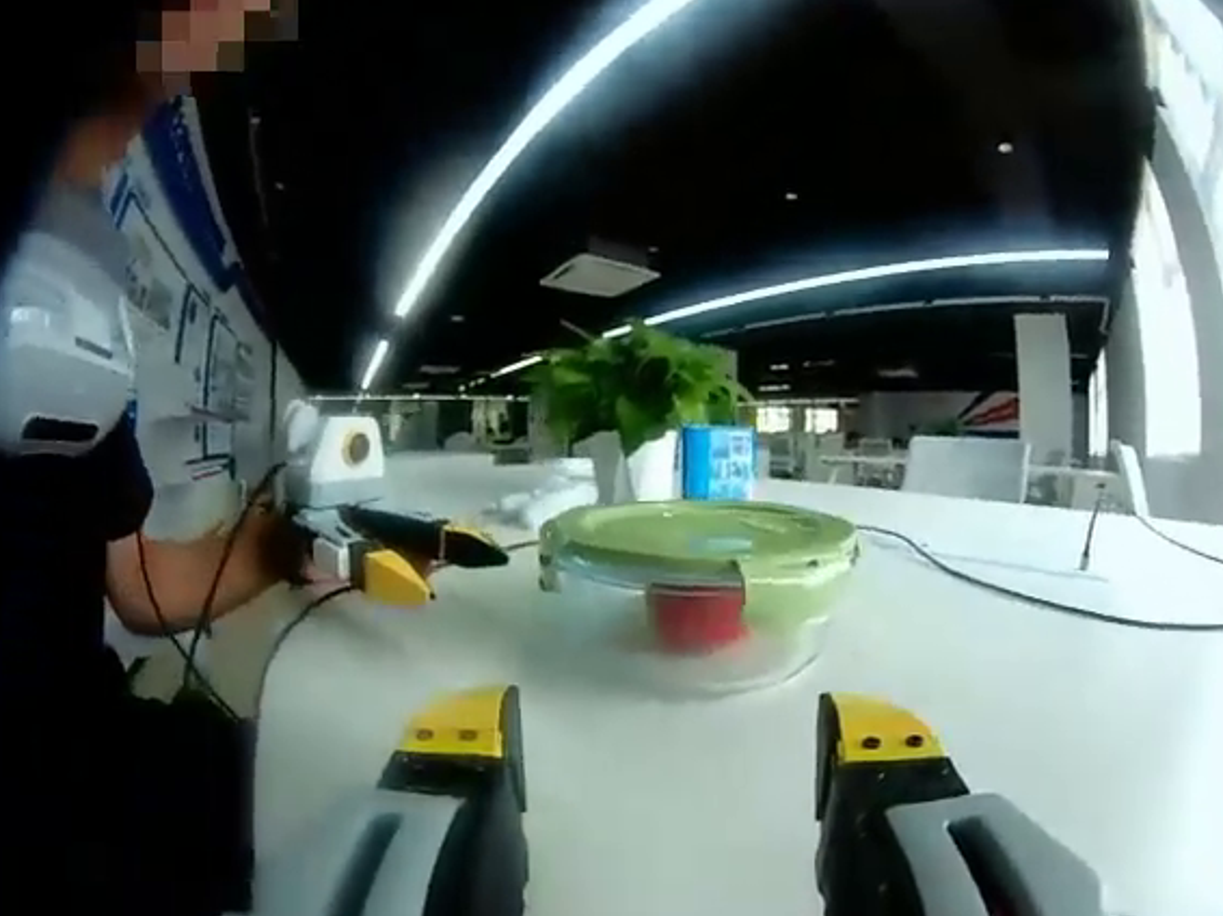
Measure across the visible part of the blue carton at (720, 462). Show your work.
Physical size ≈ 10.0 cm
Edges: (681, 462), (755, 462)
Size in the image = 755 − 681 = 74 px
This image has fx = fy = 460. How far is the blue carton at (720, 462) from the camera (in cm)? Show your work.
Depth = focal length × physical size / size in the image = 460 × 10.0 / 74 = 62.2 cm
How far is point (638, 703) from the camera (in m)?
0.192
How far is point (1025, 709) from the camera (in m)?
0.151
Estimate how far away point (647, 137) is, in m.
2.260
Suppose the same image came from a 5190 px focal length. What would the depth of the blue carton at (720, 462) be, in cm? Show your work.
Depth = focal length × physical size / size in the image = 5190 × 10.0 / 74 = 701.4 cm
